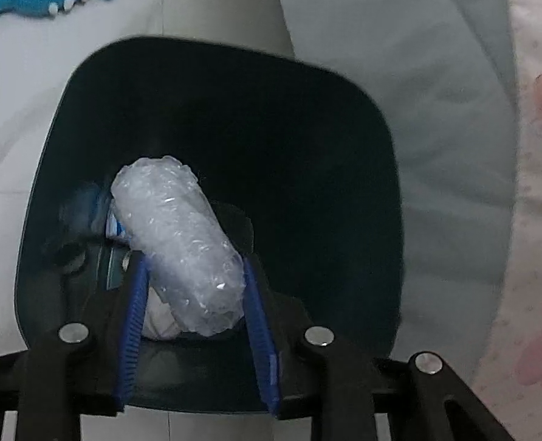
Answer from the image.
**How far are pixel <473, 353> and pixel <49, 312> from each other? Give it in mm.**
approximately 229 millimetres

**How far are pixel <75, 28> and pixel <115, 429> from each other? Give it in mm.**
approximately 600 millimetres

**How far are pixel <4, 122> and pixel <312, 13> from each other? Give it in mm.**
approximately 436 millimetres

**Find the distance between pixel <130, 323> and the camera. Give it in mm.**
approximately 84 millimetres

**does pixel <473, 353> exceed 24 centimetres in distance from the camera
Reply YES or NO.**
NO

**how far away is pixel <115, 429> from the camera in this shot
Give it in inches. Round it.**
approximately 15 inches

